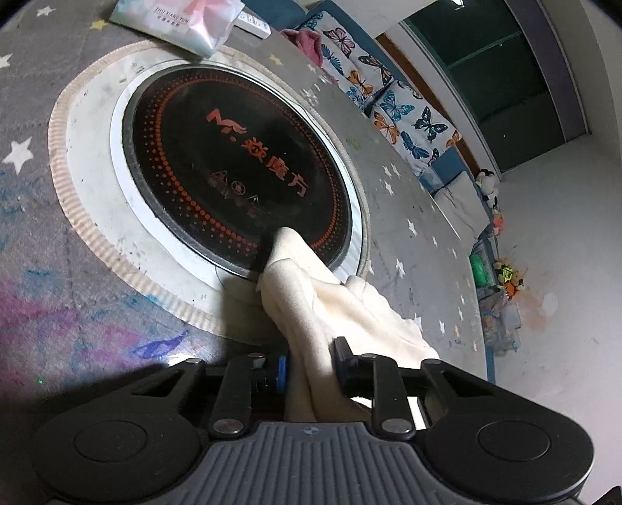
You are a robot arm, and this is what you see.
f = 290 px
1. Order the spot at pixel (131, 302) and the cream garment at (350, 310) by distance to the camera: which is closest?
The spot at pixel (131, 302)
2. Seen from the camera, which is farther off, the grey table at (408, 202) or the round black hob at (233, 166)?
The grey table
3. The spot at pixel (71, 197) or the spot at pixel (293, 117): which one is nearer the camera?
The spot at pixel (71, 197)
4. Which of the spot at pixel (264, 154) and the spot at pixel (163, 380) is at the front, depth-wise?
The spot at pixel (163, 380)
